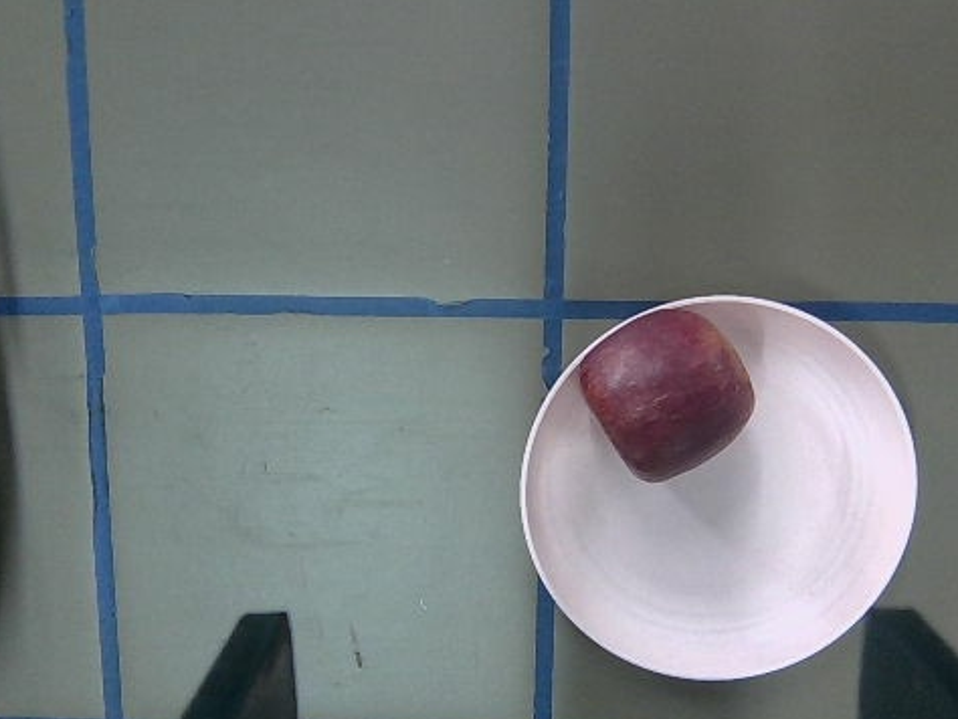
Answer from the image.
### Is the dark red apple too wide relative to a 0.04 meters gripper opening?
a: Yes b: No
a

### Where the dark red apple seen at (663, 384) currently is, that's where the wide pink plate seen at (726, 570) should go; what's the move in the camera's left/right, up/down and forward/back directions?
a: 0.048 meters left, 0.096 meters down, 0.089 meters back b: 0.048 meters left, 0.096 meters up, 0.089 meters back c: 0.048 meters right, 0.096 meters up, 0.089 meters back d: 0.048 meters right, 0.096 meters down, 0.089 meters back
b

